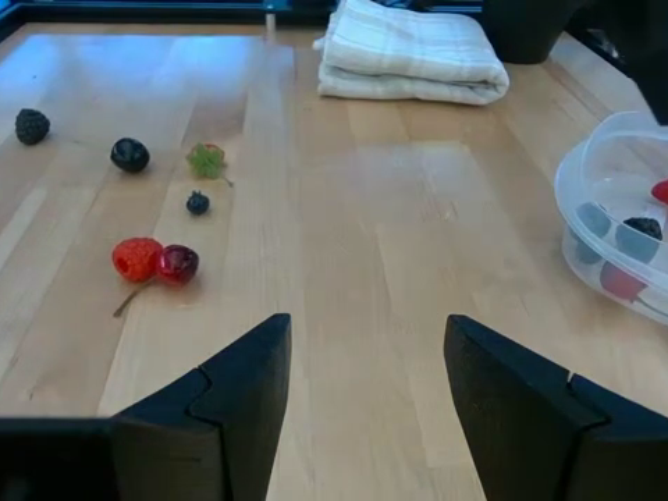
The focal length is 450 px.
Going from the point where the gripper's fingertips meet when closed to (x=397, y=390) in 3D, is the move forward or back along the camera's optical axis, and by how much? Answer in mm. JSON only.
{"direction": "forward", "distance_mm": 97}

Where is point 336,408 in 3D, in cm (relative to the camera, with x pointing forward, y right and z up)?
(19.9, 0.1, -7.0)

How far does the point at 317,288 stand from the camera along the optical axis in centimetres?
25.0

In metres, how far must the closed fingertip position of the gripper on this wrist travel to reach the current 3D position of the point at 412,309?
0.14

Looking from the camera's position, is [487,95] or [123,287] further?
[487,95]

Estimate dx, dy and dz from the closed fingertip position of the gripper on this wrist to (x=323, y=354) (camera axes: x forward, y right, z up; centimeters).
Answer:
(11.0, -1.4, -3.0)

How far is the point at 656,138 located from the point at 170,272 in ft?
1.10

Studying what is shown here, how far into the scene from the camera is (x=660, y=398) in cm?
21.0

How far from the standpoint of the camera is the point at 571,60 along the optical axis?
1.755 feet

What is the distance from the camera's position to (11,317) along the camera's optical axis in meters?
0.23

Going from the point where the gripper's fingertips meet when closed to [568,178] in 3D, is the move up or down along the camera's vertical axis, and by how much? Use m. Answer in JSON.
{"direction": "up", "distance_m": 0.063}

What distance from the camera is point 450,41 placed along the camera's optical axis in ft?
1.48

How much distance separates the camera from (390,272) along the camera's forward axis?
0.861ft

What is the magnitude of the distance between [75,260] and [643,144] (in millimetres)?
387

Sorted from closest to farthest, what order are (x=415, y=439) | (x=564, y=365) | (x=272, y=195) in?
1. (x=415, y=439)
2. (x=564, y=365)
3. (x=272, y=195)

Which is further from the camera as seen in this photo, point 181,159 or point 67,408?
point 181,159

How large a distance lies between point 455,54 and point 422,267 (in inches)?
9.98

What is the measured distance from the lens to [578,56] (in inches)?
21.58

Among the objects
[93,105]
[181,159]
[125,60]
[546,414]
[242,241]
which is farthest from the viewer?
[125,60]

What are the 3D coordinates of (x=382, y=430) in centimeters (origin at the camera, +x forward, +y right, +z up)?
(19.2, 2.0, -7.7)

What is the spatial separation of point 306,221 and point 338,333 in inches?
3.53

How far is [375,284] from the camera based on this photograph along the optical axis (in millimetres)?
255

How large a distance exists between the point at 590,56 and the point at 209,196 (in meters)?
0.51

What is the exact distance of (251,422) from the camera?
0.236 feet

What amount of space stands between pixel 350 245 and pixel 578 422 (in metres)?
0.22

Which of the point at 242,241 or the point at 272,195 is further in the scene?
the point at 272,195

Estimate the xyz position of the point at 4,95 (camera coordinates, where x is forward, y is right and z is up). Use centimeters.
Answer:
(40.5, -30.0, 14.1)
